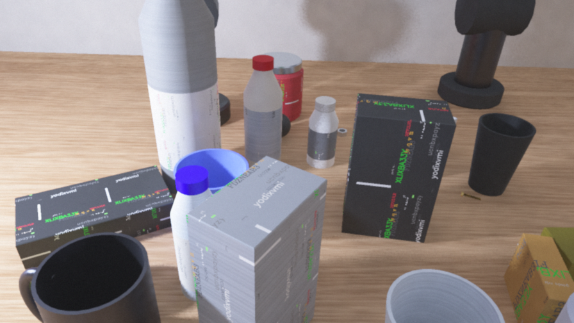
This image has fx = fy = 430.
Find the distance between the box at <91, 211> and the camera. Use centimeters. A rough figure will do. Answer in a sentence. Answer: Looking through the camera, the box at <91, 211> is about 51 cm away.
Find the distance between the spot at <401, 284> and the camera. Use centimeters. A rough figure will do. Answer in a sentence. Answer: Looking through the camera, the spot at <401, 284> is about 34 cm away.
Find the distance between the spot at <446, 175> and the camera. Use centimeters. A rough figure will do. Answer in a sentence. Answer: Looking through the camera, the spot at <446, 175> is about 66 cm away.
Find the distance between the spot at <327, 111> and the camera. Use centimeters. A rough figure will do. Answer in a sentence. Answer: Looking through the camera, the spot at <327, 111> is about 63 cm away.
